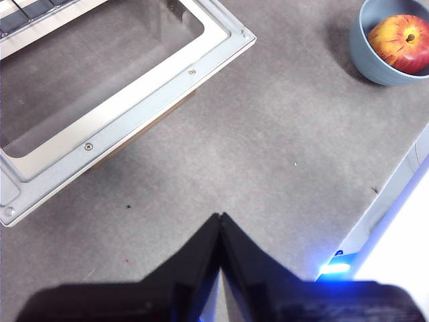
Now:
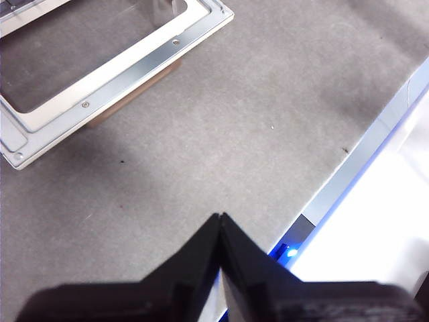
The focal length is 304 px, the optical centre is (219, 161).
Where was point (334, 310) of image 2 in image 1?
on the gripper
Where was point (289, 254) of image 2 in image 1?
hidden
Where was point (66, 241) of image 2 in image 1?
hidden
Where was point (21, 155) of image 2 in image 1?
[13, 210]
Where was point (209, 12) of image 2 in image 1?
[229, 36]
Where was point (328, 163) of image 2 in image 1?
[356, 205]
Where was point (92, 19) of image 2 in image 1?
[96, 39]
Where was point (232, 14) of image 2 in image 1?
[254, 38]
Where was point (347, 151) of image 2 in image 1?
[377, 192]
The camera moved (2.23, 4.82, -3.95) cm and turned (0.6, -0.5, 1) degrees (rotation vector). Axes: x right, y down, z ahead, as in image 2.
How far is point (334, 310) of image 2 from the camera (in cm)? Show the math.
Match in image 1: it moves with the camera, so can't triangulate
Estimated depth ≈ 5.2 cm
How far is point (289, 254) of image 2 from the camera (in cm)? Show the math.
Match in image 1: hidden, so can't triangulate
Estimated depth ≈ 34.2 cm
